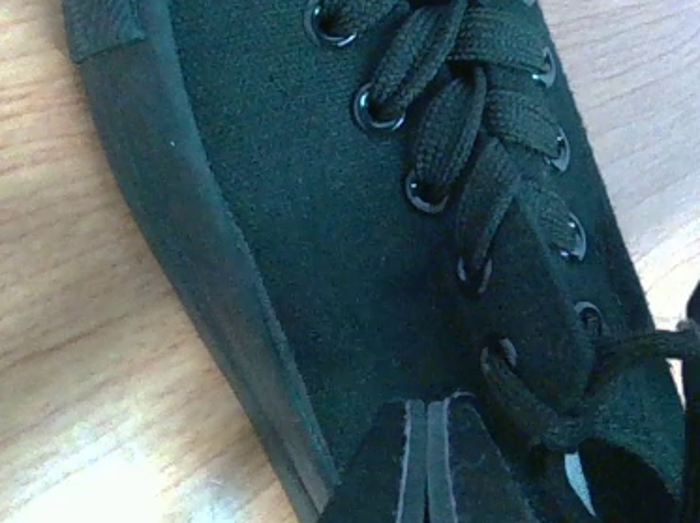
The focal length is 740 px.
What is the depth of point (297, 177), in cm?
11.9
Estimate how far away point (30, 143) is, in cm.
12.2
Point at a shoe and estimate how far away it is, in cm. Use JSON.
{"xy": [340, 126], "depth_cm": 12.2}
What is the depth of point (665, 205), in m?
0.248
